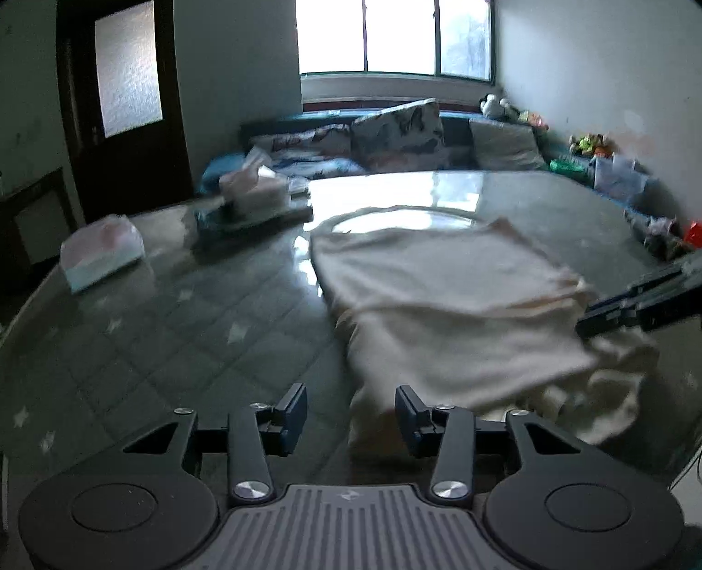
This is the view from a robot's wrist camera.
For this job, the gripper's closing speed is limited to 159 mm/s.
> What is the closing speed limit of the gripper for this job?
The gripper's closing speed is limited to 159 mm/s.
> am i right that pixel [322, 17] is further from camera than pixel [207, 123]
Yes.
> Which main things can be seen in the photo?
A table with a pale cloth on it, tissue packs, cushions, toys, a window, a dark door and black gripper parts are in view.
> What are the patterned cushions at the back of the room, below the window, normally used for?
Resting or leaning on
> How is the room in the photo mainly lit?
Dimly, by daylight from the window
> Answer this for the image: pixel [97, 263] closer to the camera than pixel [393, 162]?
Yes.
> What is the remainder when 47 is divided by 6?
The remainder is 5, because 6 times 7 is 42 and 47 minus 42 is 5.
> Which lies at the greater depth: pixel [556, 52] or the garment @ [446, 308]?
Pixel [556, 52].
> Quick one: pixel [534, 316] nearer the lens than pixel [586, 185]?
Yes.
